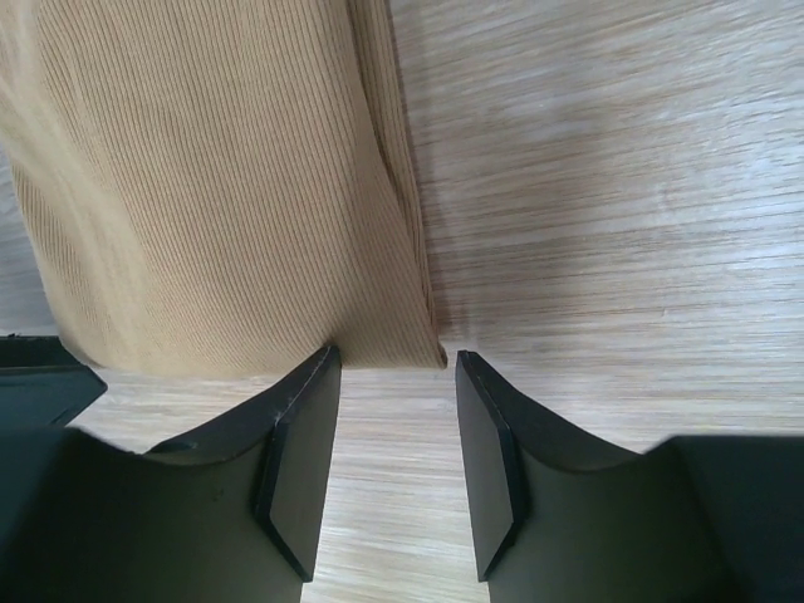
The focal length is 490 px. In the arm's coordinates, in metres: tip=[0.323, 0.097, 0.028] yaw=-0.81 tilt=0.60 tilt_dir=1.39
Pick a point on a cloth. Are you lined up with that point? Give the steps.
Cloth: pixel (224, 229)
Going straight down, the gripper lands at: (397, 357)
Offset right in the image ≈ -0.050 m
Offset up in the image ≈ 0.038 m
Image right, in the arm's axes = (cos(yaw), sin(yaw)) = (cos(-0.81), sin(-0.81)) = (0.689, -0.724)
Image up, in the arm's axes = (-sin(yaw), cos(yaw)) = (0.724, 0.689)
Move = offset right × image right + offset up × image up = -0.050 × (0.689, -0.724) + 0.038 × (0.724, 0.689) = (-0.007, 0.062) m
Target = tip + move = (0.323, 0.097) + (-0.007, 0.062) = (0.316, 0.159) m
Distance to move = √((-0.007)² + 0.062²) = 0.062 m
Lined up (within 0.02 m)? 0.062 ≥ 0.02, so no
